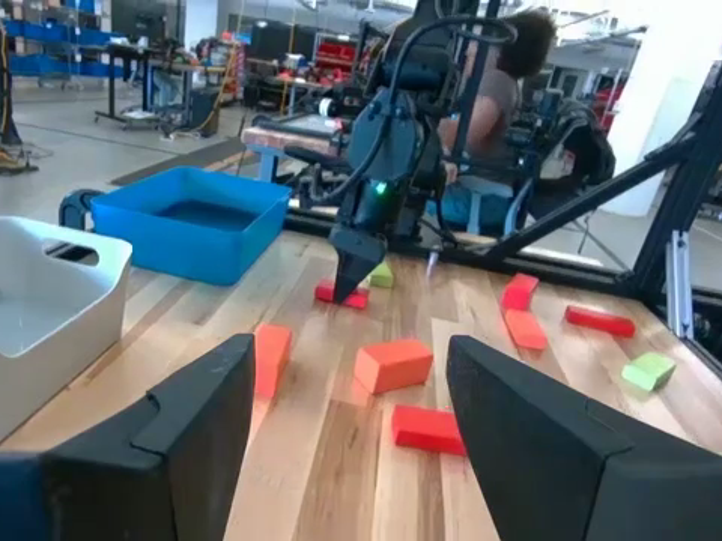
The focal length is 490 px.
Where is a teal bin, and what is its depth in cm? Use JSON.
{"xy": [208, 245], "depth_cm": 52.9}
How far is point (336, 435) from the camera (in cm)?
35.6
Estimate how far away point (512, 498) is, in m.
0.080
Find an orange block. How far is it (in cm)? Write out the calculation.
Pixel: (394, 362)
Opposite edges: (353, 373), (431, 357)
Apparent span = √((431 - 353)² + (373 - 357)²) = 80 px
True span ≈ 6.9 cm
Distance = focal length × true span / apparent span = 490 × 6.9 / 80 = 42.3 cm
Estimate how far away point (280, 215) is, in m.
0.699
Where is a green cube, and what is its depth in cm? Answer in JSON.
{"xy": [649, 370], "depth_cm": 48.3}
